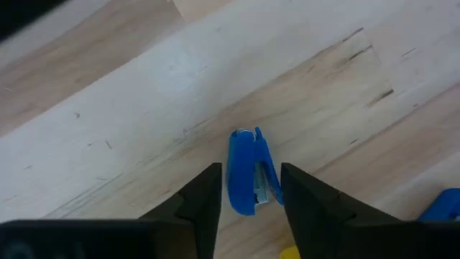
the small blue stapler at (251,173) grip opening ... 2.3 centimeters
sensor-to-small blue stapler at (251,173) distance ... 10.8 centimeters
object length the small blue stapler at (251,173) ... 3.9 centimeters
